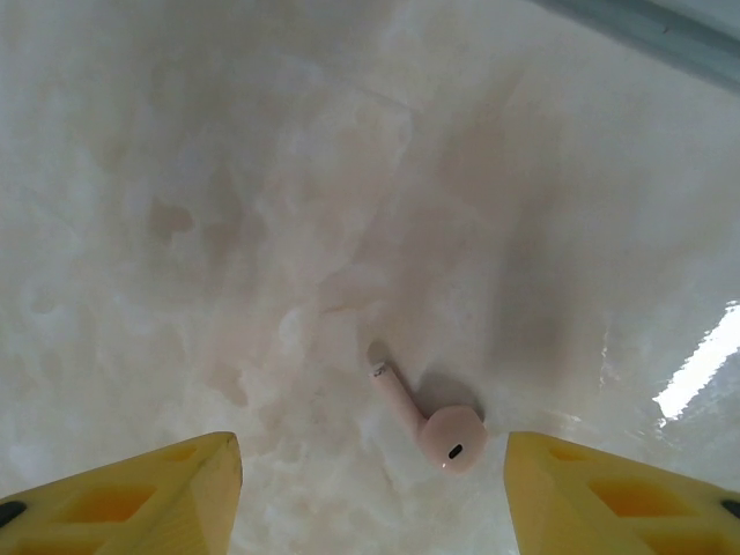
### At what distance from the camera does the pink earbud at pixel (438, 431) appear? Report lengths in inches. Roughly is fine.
4 in

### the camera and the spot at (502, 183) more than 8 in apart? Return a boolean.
false

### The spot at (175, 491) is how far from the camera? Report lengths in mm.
67 mm

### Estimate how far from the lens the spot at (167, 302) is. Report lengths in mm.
128 mm

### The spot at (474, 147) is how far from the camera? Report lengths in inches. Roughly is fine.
4 in

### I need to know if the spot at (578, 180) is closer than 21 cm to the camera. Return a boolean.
true

